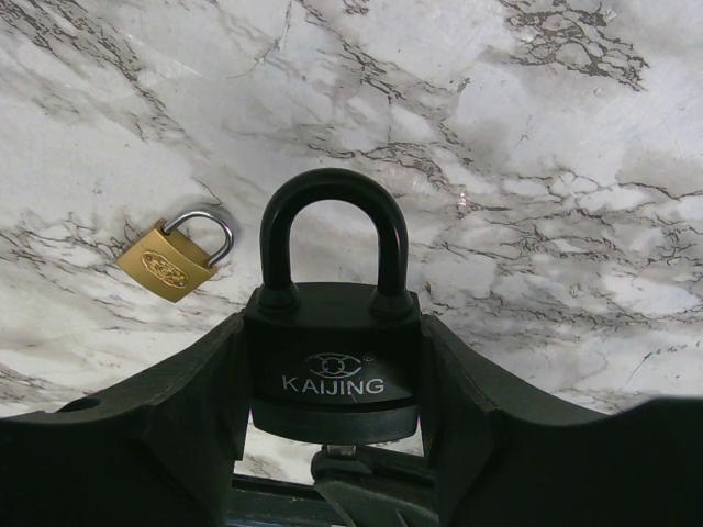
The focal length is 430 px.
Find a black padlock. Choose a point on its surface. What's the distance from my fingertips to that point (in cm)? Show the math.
Where the fingertips would meet: pixel (335, 323), depth ~ 14.9 cm
Black padlock: pixel (333, 346), depth ~ 12.4 cm
Forward = object depth - fingertip depth = 12.4 - 14.9 = -2.5 cm
Right of the fingertips ~ 0.0 cm
Down from the fingertips ~ 0.4 cm
Total distance = sqrt(forward**2 + right**2 + down**2) = sqrt((-2.5)**2 + 0.0**2 + 0.4**2) = 2.5 cm
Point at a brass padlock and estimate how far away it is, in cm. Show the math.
Pixel: (165, 260)
Edges: (158, 222), (209, 277)
Apparent size = sqrt((209 - 158)**2 + (277 - 222)**2) = 75 px
Physical size ~ 3.6 cm
Distance = focal length * physical size / apparent size = 430 * 3.6 / 75 = 20.6 cm
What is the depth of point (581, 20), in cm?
16.5
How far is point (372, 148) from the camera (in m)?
0.192
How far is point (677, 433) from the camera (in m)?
0.033
